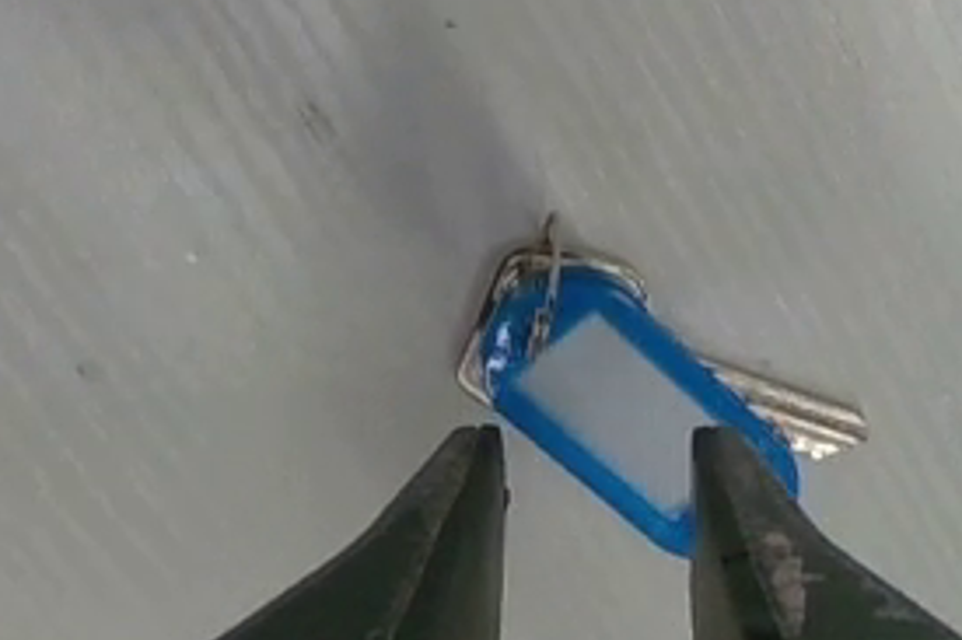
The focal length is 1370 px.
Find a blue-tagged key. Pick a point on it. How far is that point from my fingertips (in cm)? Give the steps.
Where the fingertips would meet: at (590, 453), depth ≈ 14.9 cm
Blue-tagged key: at (571, 358), depth ≈ 16.9 cm
Forward = object depth - fingertip depth = 16.9 - 14.9 = 2.0 cm
Right of the fingertips ≈ -0.3 cm
Down from the fingertips ≈ -0.9 cm
Straight-line distance = √(forward² + right² + down²) = √(2.0² + (-0.3)² + (-0.9)²) = 2.2 cm
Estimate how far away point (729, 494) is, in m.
0.120
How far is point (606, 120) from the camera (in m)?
0.158
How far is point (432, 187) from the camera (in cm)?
16.0
